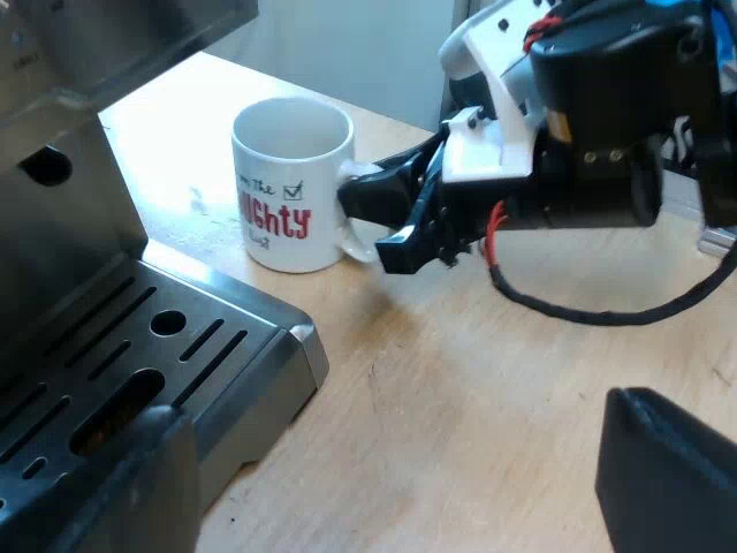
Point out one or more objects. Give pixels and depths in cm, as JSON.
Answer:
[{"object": "blk boxy housing", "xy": [599, 127], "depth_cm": 29.0}, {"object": "white moulded mount", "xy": [489, 144], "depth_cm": 35.9}]

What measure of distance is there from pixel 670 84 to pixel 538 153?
75mm

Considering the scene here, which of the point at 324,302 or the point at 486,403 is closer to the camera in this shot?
the point at 486,403

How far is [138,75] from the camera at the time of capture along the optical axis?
226 mm

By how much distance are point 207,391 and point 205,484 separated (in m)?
0.04

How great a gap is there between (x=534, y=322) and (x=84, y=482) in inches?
16.15

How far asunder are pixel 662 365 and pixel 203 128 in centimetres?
41.7

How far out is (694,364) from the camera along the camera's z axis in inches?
17.90

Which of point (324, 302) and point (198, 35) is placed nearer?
point (198, 35)

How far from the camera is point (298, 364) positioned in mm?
380

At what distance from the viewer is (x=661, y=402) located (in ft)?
0.36

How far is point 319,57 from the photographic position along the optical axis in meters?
1.37

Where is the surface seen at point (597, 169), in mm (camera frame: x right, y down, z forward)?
(97, -55, 309)

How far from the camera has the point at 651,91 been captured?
0.899 feet

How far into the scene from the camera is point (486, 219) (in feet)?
1.22

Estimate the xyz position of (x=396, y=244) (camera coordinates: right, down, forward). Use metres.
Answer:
(0.009, -0.025, 0.349)

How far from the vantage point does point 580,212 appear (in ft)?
1.09

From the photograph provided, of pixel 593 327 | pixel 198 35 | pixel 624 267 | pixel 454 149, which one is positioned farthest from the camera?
pixel 624 267
